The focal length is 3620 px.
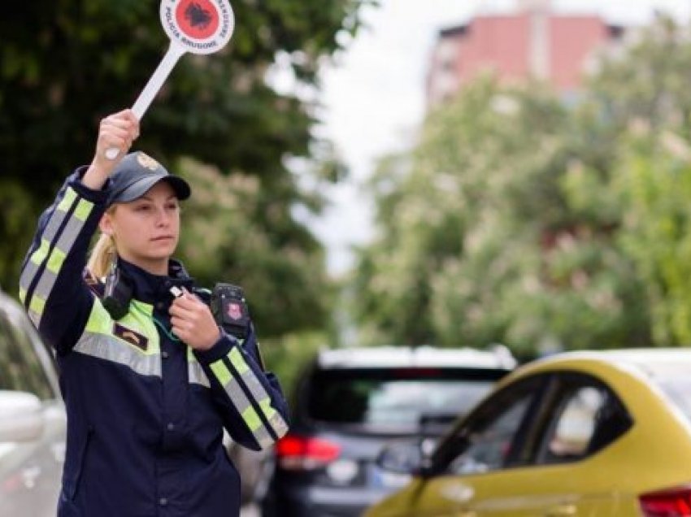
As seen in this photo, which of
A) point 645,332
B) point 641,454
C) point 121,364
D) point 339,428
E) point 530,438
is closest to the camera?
point 121,364

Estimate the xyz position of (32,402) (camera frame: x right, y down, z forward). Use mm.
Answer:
(-940, 434, 10891)

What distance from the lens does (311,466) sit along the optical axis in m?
19.7

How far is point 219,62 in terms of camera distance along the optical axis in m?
27.5

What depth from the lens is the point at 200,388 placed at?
340 inches

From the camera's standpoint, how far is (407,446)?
49.9 ft

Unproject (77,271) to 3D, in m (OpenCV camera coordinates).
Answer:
(-0.62, 0.03, 8.35)

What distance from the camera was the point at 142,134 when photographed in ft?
91.1

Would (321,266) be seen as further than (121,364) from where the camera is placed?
Yes

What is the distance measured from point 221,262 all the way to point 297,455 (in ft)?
146

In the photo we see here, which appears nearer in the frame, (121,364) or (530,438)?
(121,364)

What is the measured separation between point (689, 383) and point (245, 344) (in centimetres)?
320

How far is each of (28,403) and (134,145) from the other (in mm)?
16844

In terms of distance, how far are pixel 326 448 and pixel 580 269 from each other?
2113 inches

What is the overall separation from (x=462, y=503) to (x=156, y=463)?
548 cm

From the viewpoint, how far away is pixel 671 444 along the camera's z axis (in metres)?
11.0

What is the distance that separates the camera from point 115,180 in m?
8.80

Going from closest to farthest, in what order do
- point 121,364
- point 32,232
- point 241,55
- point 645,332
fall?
point 121,364
point 241,55
point 32,232
point 645,332

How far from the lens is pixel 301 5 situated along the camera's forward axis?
68.9 feet

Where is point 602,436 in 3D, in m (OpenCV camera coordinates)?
(0.85, 0.58, 11.90)

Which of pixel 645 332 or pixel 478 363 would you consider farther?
pixel 645 332

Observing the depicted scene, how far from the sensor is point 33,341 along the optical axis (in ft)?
48.9

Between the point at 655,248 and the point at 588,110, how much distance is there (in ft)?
91.4
